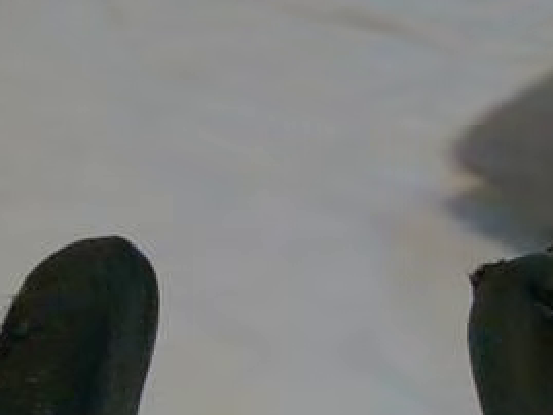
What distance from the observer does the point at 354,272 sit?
40.9 centimetres

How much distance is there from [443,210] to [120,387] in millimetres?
376

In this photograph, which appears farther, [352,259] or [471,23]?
[471,23]

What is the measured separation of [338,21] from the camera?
0.625 m

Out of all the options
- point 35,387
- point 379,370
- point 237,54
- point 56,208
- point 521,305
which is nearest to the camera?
point 35,387

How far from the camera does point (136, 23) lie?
0.647 meters

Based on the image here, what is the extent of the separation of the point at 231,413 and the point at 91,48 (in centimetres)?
36.1

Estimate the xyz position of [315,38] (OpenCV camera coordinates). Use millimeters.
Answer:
(28, -120, 607)

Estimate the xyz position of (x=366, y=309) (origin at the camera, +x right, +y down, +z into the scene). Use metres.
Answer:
(0.042, 0.048, 0.388)

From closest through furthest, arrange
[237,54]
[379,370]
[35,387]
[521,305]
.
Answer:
[35,387], [521,305], [379,370], [237,54]

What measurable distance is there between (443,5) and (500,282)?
1.867ft

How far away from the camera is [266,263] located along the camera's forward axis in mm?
417

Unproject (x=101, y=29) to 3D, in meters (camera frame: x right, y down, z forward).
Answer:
(-0.134, -0.136, 0.645)

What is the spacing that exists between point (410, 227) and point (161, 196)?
0.451 feet

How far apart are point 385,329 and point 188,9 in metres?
0.372

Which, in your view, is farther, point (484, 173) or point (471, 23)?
point (471, 23)

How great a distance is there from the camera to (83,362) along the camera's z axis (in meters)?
0.073

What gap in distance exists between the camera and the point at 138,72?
58.3cm

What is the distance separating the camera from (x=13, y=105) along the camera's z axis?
22.09 inches

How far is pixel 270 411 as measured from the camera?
0.345m

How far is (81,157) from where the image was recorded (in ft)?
1.655

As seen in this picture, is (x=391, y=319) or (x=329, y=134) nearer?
(x=391, y=319)

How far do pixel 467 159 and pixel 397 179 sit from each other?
0.065 m
